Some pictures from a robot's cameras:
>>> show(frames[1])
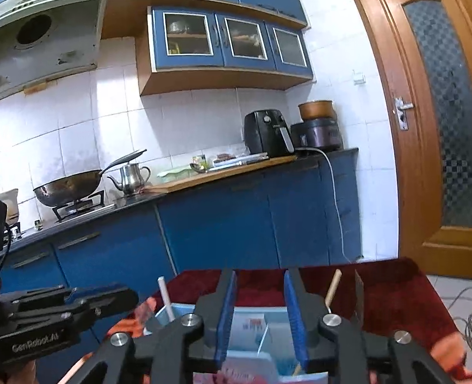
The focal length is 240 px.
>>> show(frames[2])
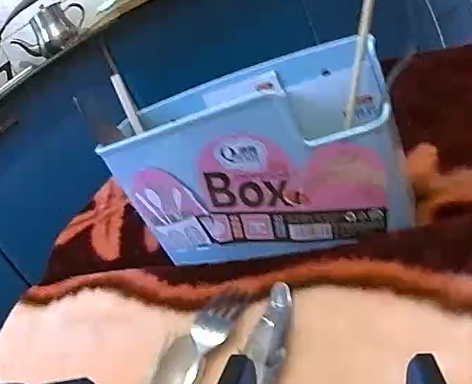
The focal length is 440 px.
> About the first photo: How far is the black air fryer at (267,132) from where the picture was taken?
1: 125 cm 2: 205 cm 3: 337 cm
1
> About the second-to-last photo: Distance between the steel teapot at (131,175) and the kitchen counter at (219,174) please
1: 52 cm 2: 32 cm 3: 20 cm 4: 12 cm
1
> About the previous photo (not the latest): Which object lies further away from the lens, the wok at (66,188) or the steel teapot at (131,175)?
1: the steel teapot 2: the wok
1
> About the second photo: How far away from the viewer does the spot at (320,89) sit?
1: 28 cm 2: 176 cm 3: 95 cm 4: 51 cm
1
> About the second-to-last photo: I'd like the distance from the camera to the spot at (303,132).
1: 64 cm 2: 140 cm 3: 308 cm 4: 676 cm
2
